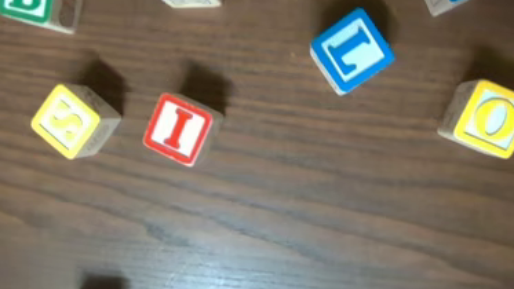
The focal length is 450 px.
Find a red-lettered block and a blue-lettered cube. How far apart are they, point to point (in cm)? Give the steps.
Red-lettered block: at (185, 123), depth ≈ 23.1 cm
Blue-lettered cube: at (353, 54), depth ≈ 21.5 cm
Difference across the image ≈ 8.9 cm
Depth difference = 23.1 - 21.5 = 1.6 cm
Distance = √(difference across the image² + depth difference²) = √(8.9² + 1.6²) = 9.0 cm
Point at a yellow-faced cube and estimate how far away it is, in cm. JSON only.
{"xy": [77, 121], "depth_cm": 23.8}
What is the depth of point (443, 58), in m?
0.239
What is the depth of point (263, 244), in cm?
26.7
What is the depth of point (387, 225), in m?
0.256
